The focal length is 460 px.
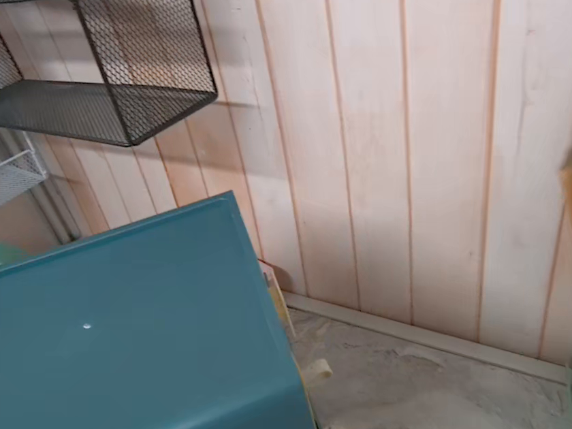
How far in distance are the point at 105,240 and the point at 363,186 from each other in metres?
0.265

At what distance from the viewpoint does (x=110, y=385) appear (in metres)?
0.235

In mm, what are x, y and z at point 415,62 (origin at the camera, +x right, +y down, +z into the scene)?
(117, -124, 404)

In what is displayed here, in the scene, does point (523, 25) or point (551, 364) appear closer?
point (523, 25)

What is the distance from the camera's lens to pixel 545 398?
395 millimetres

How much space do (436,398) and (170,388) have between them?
0.988ft

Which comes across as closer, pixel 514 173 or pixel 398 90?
pixel 514 173

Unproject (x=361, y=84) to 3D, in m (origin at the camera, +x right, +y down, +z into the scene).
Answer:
(0.075, -0.116, 0.447)

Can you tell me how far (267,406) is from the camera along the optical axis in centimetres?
20.7

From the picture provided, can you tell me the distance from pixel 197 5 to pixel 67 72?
217mm

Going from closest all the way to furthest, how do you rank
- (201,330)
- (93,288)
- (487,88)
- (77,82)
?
(201,330)
(93,288)
(487,88)
(77,82)

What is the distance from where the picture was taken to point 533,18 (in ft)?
1.089

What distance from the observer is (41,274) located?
0.339 meters

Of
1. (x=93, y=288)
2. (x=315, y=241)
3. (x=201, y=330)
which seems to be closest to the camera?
(x=201, y=330)

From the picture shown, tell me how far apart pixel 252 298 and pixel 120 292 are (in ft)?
0.301

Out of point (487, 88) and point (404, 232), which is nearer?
point (487, 88)

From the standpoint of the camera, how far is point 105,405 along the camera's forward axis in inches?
8.84

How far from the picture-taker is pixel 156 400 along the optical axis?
0.719 ft

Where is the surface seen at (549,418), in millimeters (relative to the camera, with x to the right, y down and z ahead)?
(242, 175, 378)

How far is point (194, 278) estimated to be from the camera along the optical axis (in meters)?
0.294

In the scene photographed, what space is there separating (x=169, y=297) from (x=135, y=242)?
8.0 cm

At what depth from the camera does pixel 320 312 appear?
0.562 m

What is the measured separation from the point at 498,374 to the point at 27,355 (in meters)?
0.398
